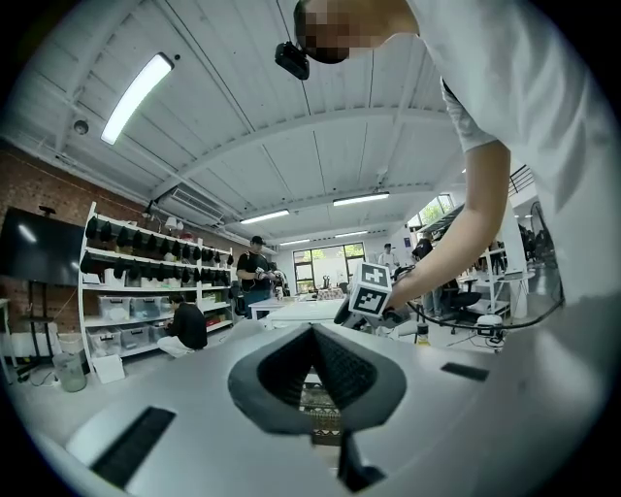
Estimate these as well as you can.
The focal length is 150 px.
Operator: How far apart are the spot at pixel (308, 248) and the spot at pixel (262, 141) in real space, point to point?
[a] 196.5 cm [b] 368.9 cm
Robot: b
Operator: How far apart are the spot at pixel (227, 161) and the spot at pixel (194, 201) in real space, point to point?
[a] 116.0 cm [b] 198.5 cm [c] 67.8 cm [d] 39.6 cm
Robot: a
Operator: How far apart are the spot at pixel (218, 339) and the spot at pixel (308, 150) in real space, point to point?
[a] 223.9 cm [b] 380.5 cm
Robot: b
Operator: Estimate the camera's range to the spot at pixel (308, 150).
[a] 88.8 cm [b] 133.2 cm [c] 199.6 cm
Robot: c
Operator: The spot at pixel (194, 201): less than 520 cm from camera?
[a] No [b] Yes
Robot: b
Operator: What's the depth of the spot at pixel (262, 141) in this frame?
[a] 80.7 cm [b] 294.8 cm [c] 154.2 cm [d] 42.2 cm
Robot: c
